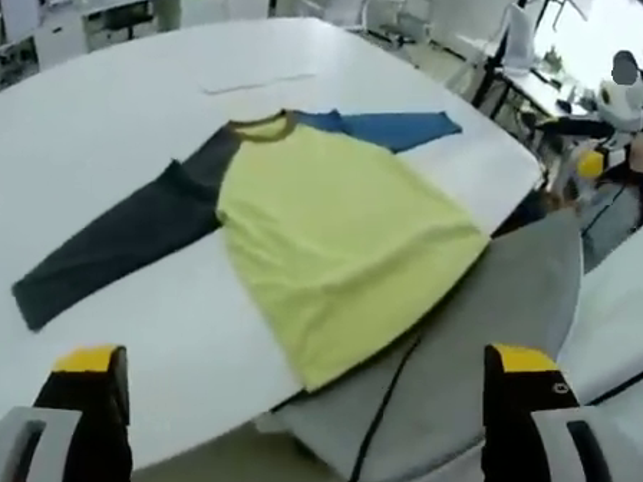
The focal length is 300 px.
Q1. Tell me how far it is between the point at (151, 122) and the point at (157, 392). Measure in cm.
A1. 48.2 cm.

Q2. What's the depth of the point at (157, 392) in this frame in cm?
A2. 24.9 cm.

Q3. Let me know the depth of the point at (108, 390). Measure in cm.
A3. 6.5 cm.

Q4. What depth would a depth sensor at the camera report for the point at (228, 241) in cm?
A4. 37.1 cm.

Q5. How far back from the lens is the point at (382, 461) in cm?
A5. 24.5 cm.

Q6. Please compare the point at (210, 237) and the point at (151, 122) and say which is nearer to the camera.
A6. The point at (210, 237).

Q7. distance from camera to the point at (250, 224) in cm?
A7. 38.8 cm.

